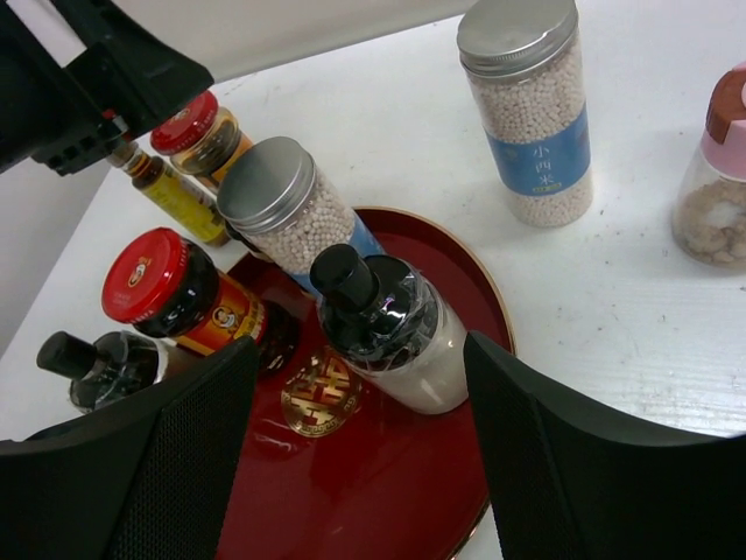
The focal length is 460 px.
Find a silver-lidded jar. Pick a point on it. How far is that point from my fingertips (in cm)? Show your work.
Where the fingertips would meet: at (359, 343), depth ≈ 14.9 cm
Silver-lidded jar: at (519, 46), depth ≈ 21.3 cm
Forward = object depth - fingertip depth = 21.3 - 14.9 = 6.4 cm
Right of the fingertips ≈ 7.3 cm
Down from the fingertips ≈ -13.1 cm
Straight-line distance = √(forward² + right² + down²) = √(6.4² + 7.3² + (-13.1)²) = 16.3 cm
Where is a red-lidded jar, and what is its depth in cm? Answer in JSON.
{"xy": [164, 288], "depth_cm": 27.1}
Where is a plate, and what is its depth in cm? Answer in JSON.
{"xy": [347, 475], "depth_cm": 30.9}
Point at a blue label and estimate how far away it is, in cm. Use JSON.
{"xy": [542, 168], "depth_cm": 27.6}
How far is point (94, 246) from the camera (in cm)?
61.4
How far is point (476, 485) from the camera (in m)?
0.269
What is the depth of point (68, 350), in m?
0.274
